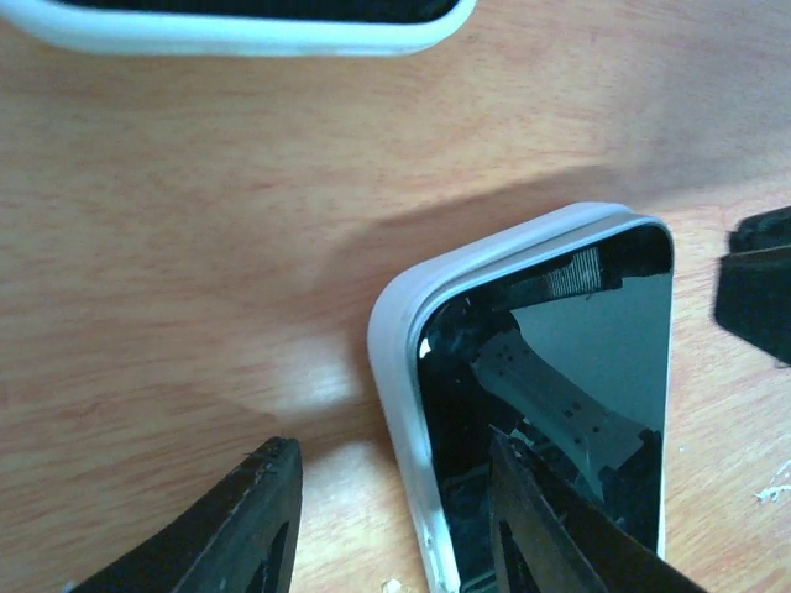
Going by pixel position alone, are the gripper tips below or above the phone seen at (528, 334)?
below
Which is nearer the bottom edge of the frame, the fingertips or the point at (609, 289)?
the fingertips
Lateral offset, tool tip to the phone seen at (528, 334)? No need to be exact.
right 1 in
